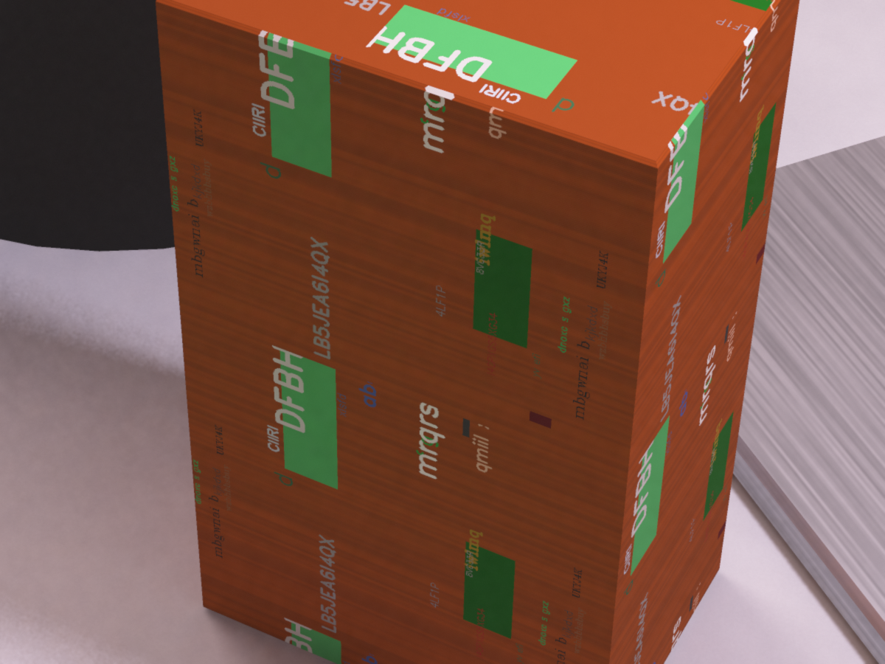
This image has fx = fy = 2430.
**Question:** Say the depth of the spot at pixel x=179, y=452. Give it in m. Digits only.
**Answer:** 0.592

**Question:** Now find how far the spot at pixel x=112, y=243 is from the spot at pixel x=281, y=496. Give it in m. Digits only.
**Answer:** 0.151

**Question:** Estimate the camera's range to the spot at pixel x=14, y=218. Give it in m. Digits only.
**Answer:** 0.641

**Question:** Order the spot at pixel x=327, y=191 and the spot at pixel x=112, y=243 by distance to the camera: which is closest?
**Answer:** spot at pixel x=327, y=191

**Question:** i need the depth for the spot at pixel x=281, y=496
Give it in m. Digits only.
**Answer:** 0.515

